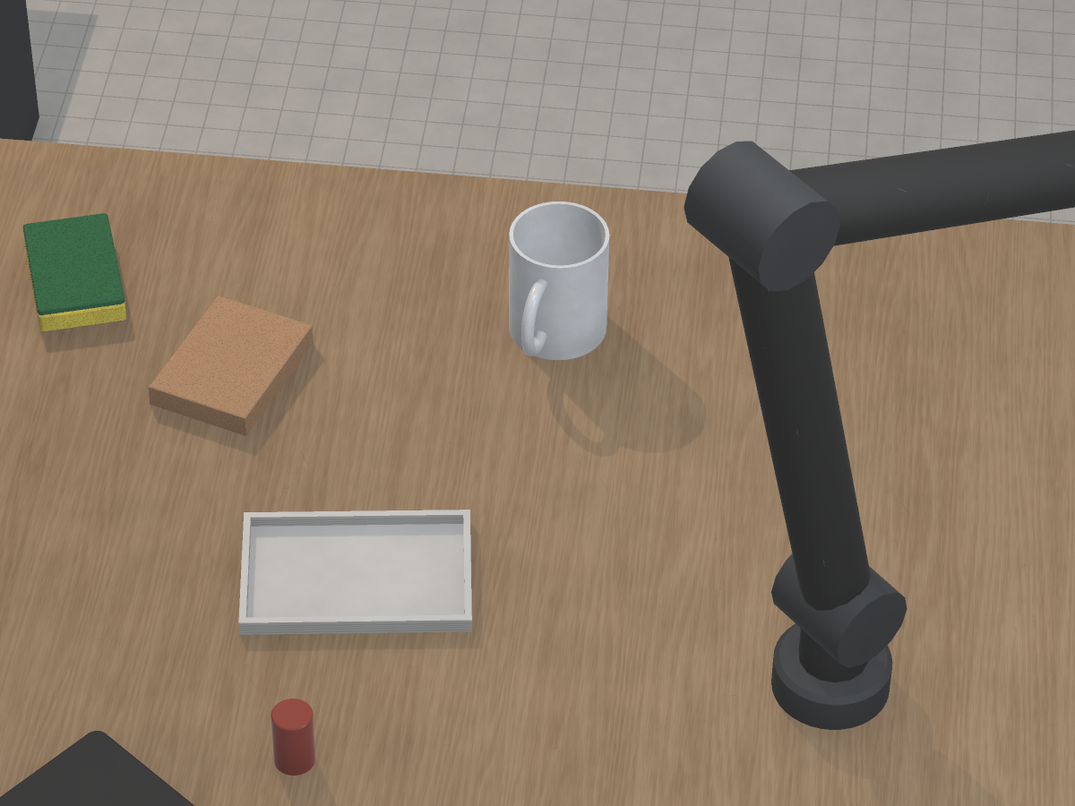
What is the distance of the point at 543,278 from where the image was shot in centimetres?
274.1

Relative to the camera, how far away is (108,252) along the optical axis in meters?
2.849

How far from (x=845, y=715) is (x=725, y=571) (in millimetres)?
176

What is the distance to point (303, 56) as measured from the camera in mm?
4572

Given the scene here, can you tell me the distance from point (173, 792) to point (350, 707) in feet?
0.490

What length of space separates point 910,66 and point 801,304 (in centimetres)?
242.3

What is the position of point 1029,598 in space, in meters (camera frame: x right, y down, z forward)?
(0.365, 0.145, 2.622)

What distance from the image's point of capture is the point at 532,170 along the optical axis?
4415 mm

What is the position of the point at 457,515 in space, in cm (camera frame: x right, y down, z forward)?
(-6.0, 8.4, 266.1)

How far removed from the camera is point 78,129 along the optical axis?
4464 millimetres

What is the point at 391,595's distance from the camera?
261.4cm

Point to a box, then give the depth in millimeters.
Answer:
[231,365], 2762 millimeters

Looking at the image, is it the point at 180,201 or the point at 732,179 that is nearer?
the point at 732,179

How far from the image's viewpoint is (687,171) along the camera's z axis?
4.417 meters

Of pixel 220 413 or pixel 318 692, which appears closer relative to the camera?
pixel 318 692

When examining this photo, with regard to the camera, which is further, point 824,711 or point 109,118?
point 109,118

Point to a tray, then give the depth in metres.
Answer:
(356, 572), 2.630 metres

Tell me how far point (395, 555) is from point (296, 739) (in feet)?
0.728

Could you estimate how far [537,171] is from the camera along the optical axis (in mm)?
4414
